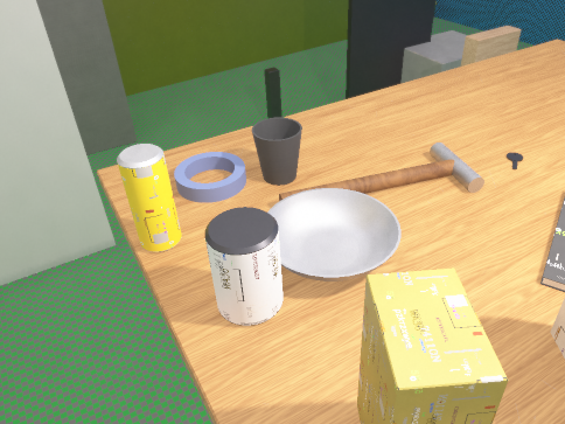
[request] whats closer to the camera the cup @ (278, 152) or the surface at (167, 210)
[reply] the surface at (167, 210)
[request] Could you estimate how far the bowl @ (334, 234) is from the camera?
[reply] The bowl @ (334, 234) sits about 63.7 cm away.
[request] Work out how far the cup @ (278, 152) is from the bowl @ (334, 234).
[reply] Straight line: 14.9 cm.
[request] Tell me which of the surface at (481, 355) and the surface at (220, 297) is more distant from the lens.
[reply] The surface at (220, 297) is farther.
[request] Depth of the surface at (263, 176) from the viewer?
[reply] Around 75.6 cm.
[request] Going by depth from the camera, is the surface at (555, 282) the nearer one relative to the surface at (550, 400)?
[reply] No.
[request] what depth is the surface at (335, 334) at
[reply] It's about 51.3 cm away.
